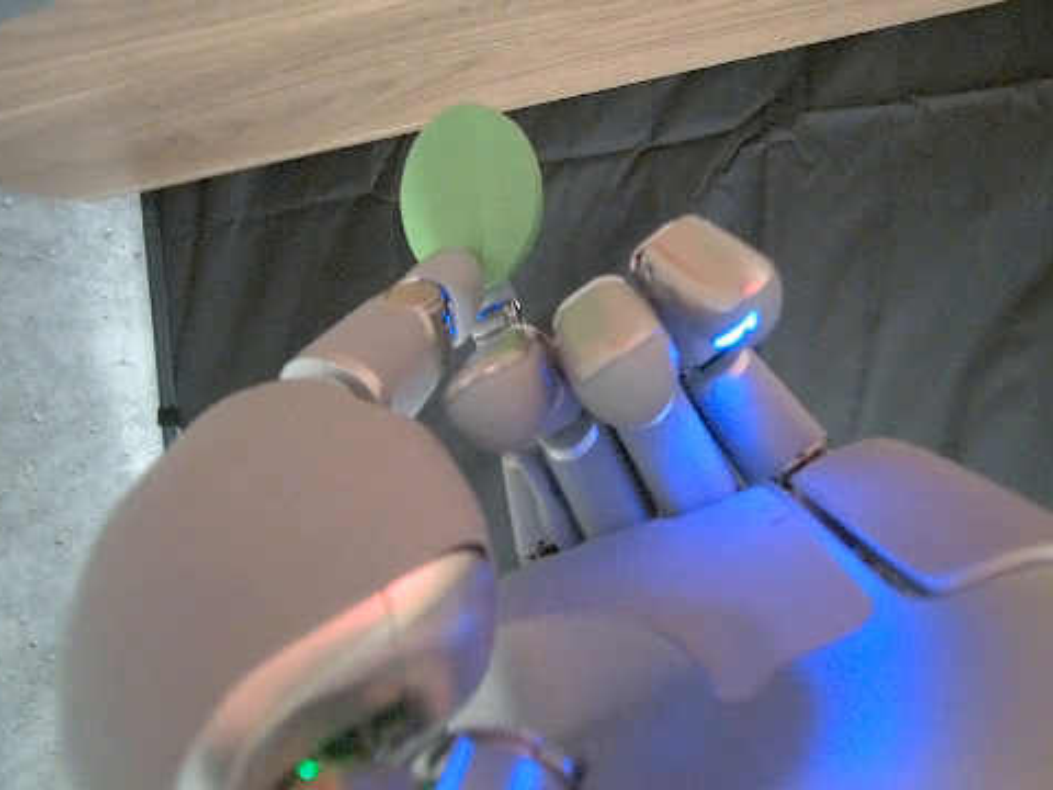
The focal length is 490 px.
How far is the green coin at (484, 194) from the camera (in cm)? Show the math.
Physical size ≈ 3.7 cm
Edges: (404, 164), (540, 215)
Size in pixels = √((540 − 404)² + (215 − 164)²) = 145 px
Distance = focal length × physical size ÷ size in pixels = 490 × 3.7 ÷ 145 = 12.5 cm
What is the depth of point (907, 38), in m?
0.43
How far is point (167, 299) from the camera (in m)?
0.67
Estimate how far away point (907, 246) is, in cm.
46.0
